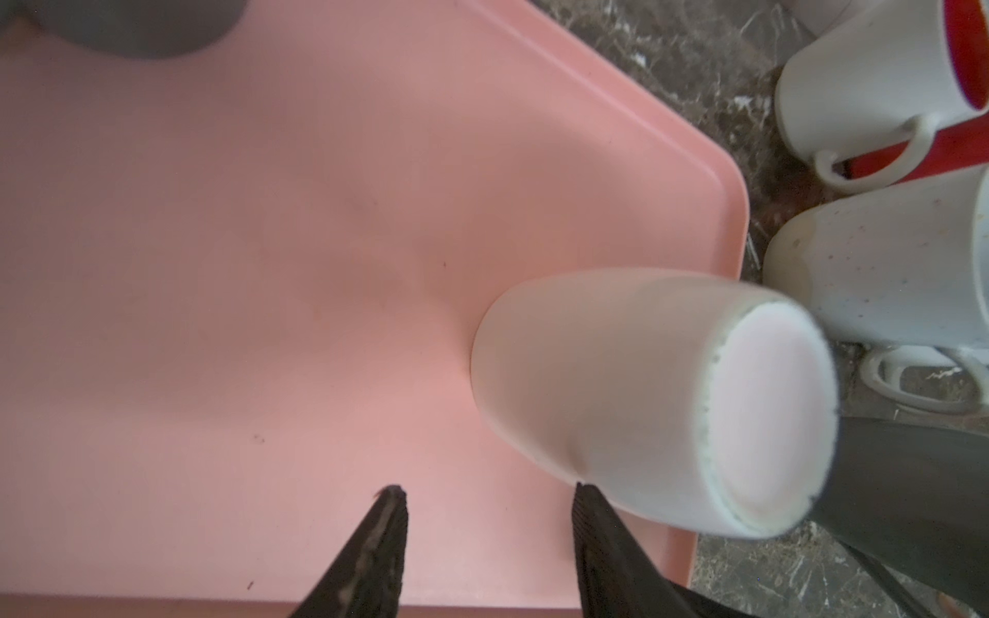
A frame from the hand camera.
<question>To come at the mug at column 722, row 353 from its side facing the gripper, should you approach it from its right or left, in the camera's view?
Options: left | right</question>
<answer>left</answer>
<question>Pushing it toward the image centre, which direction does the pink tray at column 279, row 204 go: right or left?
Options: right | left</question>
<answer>right</answer>
